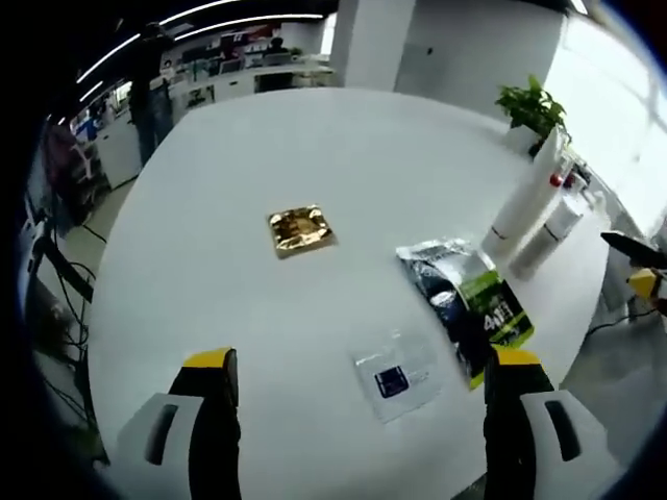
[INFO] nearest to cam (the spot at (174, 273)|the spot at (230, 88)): the spot at (174, 273)
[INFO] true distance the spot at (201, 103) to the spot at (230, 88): 171.1 cm
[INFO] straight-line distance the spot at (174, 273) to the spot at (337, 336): 18.4 cm
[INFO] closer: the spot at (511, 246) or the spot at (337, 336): the spot at (337, 336)
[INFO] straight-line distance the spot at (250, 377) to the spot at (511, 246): 32.5 cm
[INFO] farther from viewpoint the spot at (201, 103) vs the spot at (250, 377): the spot at (201, 103)
